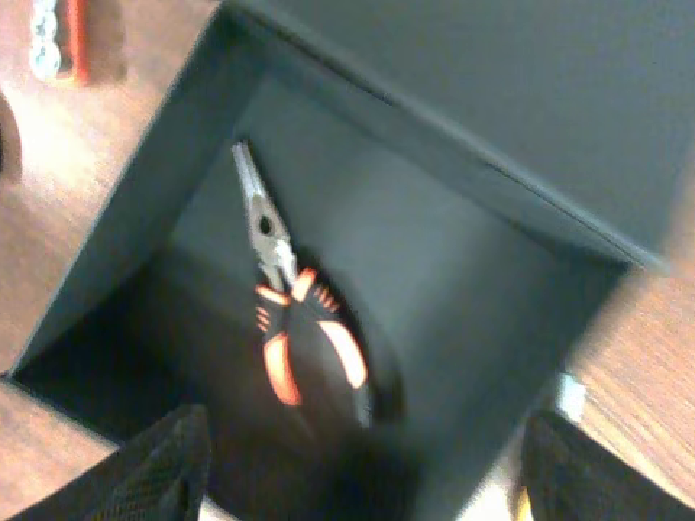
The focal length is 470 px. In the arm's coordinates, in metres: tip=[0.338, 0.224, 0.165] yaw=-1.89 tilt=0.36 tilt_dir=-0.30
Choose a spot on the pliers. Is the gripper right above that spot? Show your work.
Pliers: at (313, 349)
Where the gripper would land: (369, 300)
Offset right in the image ≈ -0.032 m
Offset up in the image ≈ -0.028 m
Image right, in the arm's axes = (cos(yaw), sin(yaw)) = (cos(-1.89), sin(-1.89)) = (-0.314, -0.949)
Image up, in the arm's axes = (-sin(yaw), cos(yaw)) = (0.949, -0.314)
Move = offset right × image right + offset up × image up = -0.032 × (-0.314, -0.949) + (-0.028) × (0.949, -0.314) = (-0.017, 0.039) m
Target = tip + move = (0.338, 0.224) + (-0.017, 0.039) = (0.321, 0.263) m
Distance to move = √((-0.017)² + 0.039²) = 0.043 m
Lined up (within 0.02 m)? 0.043 ≥ 0.02, so no
